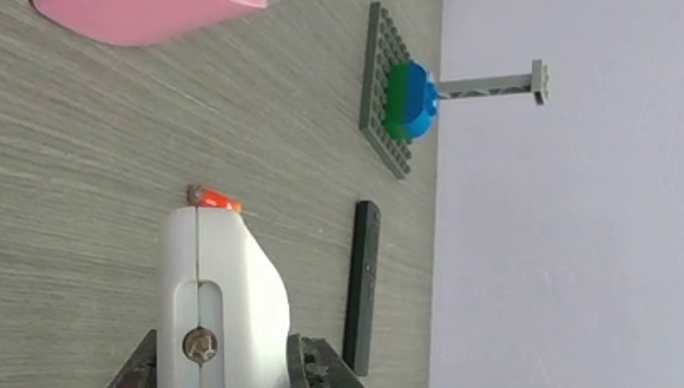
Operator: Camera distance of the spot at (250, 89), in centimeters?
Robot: 45.9cm
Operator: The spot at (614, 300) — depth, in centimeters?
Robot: 86.8cm
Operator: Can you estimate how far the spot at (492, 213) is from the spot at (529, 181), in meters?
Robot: 0.058m
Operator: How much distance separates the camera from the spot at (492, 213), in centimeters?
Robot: 93.3cm
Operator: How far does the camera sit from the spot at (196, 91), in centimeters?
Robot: 39.8cm
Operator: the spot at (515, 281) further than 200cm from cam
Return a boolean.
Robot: false
